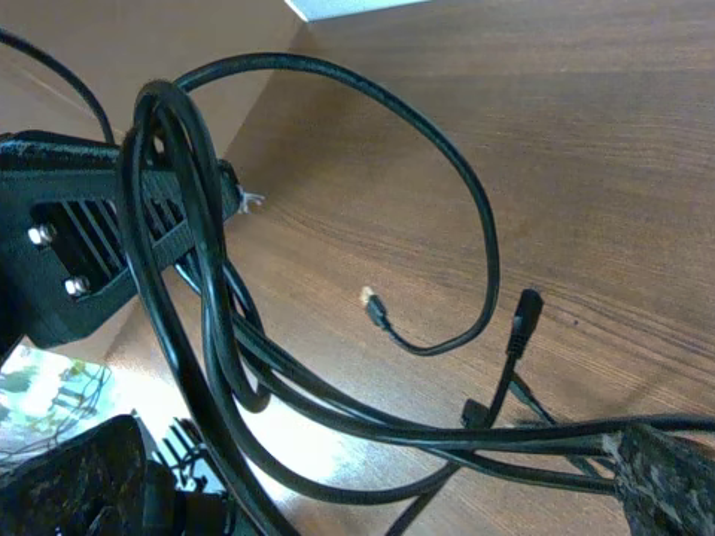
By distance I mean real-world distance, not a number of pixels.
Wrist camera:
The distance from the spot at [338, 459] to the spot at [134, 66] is 755 mm.
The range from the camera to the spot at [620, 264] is 402 mm.
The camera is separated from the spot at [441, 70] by 667 mm.
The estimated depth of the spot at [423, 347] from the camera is 496 mm.
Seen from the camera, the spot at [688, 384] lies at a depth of 335 mm.
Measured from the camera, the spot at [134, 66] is 865 mm away.
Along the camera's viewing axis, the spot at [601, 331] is 390 mm out.
